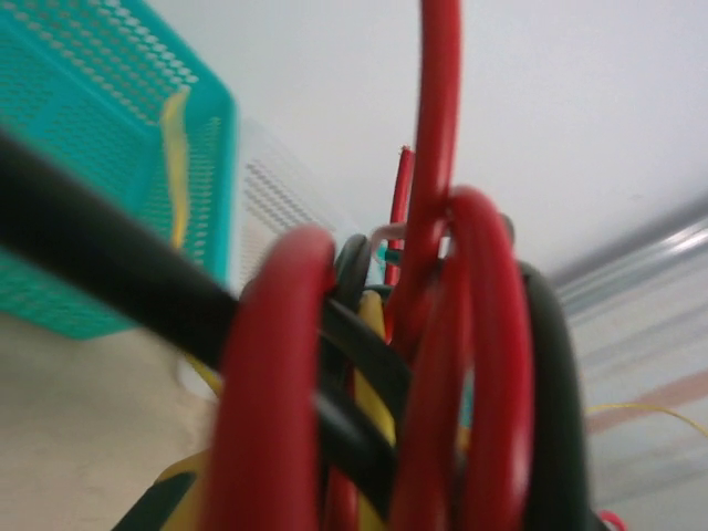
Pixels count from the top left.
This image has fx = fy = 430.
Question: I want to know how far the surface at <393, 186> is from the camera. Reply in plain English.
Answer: The surface at <393, 186> sits about 29.8 inches away.

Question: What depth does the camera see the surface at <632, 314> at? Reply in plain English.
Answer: 33.1 inches, roughly.

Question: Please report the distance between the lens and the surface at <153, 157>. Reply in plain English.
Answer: 18.2 inches.

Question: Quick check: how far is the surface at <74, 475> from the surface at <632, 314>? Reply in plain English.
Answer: That's roughly 36.6 inches.

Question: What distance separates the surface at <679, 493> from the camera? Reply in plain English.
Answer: Depth: 26.2 inches.

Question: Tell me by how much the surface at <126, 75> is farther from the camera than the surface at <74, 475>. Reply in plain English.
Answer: Around 7.4 inches, I think.

